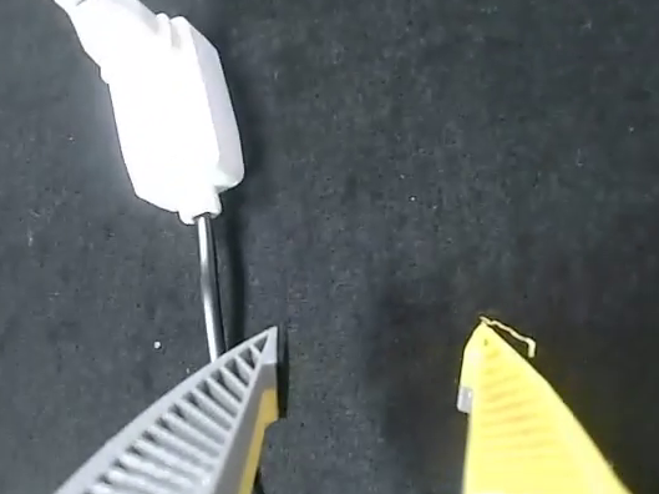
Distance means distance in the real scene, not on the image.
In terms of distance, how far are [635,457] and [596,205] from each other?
0.179 feet

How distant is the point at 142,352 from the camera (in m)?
0.165

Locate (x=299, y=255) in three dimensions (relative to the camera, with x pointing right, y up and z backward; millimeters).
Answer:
(-8, -2, -153)

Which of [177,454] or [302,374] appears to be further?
[302,374]

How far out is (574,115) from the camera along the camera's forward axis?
0.136m

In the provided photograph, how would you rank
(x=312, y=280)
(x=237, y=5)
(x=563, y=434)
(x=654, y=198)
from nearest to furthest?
(x=563, y=434), (x=654, y=198), (x=312, y=280), (x=237, y=5)

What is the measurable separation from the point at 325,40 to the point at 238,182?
47 mm

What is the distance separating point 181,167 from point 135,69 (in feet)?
0.093

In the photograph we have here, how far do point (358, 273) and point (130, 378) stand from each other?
7.5cm

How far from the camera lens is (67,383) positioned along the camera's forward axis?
172 millimetres

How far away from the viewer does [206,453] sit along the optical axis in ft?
0.293

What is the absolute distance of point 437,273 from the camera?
0.140 m

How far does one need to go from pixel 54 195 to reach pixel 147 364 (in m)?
0.068

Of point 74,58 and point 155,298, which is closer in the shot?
point 155,298

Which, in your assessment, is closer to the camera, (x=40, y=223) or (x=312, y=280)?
(x=312, y=280)

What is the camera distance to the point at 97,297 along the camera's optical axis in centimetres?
17.3

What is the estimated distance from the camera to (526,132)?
13.9 cm

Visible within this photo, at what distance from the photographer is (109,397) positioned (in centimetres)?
16.6

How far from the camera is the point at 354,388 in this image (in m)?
0.142

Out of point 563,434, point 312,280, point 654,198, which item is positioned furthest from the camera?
point 312,280

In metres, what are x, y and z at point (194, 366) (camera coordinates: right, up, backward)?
(-0.038, -0.034, -0.158)

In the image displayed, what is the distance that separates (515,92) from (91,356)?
0.141 metres

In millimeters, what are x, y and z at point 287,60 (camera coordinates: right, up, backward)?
(-12, 54, -164)
